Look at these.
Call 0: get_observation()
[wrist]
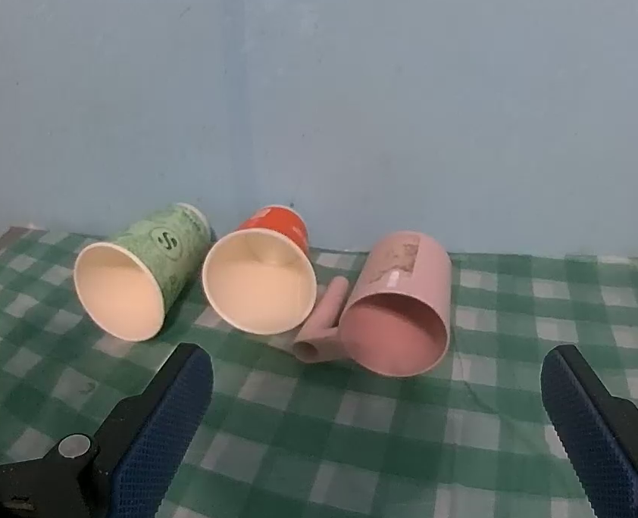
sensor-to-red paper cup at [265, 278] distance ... 0.38 m
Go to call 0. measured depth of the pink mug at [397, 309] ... 0.34 m
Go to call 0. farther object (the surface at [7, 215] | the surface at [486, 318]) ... The surface at [7, 215]
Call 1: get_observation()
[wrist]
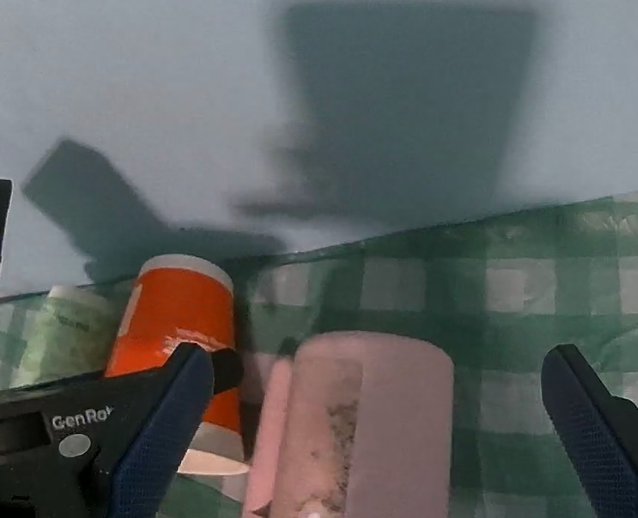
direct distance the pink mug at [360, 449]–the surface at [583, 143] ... 0.15 m
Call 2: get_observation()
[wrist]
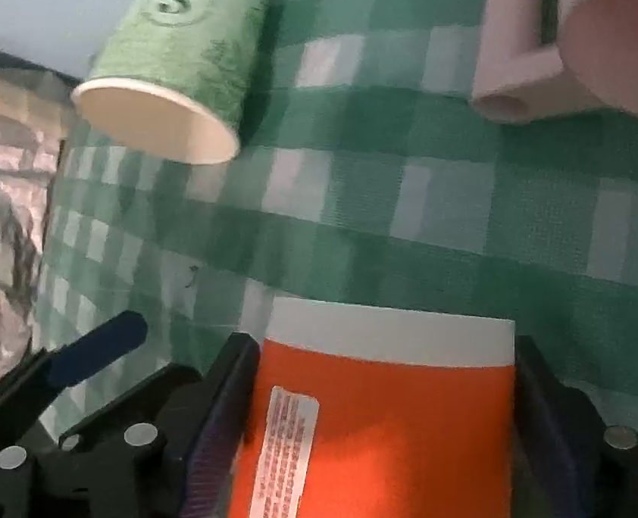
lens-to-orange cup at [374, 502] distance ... 0.08 m
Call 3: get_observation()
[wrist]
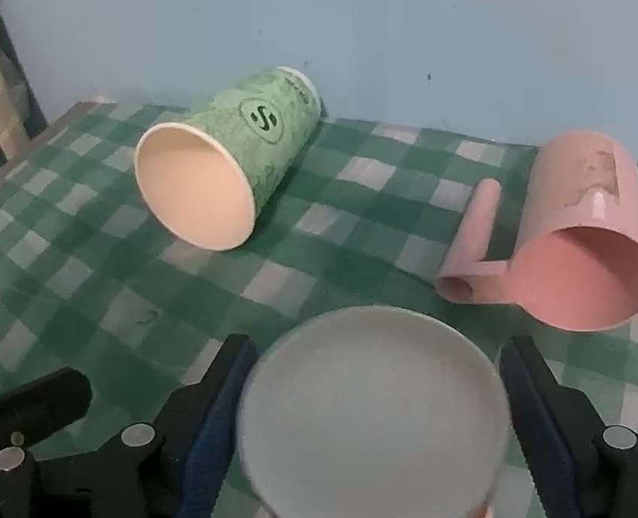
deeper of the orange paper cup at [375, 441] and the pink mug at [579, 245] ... The pink mug
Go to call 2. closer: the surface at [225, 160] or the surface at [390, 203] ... The surface at [390, 203]
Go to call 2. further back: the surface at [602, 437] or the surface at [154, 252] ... The surface at [154, 252]
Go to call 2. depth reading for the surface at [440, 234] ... 0.15 m
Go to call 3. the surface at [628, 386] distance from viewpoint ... 0.19 m
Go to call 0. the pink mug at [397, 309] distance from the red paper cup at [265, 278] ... 0.11 m
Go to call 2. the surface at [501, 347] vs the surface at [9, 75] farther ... The surface at [9, 75]
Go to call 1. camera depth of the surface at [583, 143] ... 0.17 m
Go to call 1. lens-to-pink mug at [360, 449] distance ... 0.15 m
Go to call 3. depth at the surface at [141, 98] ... 0.46 m
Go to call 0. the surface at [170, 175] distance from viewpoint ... 0.46 m
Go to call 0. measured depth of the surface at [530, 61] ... 0.33 m
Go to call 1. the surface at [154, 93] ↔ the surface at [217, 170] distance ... 0.05 m
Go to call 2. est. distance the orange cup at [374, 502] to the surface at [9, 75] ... 0.63 m
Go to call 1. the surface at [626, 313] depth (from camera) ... 0.18 m
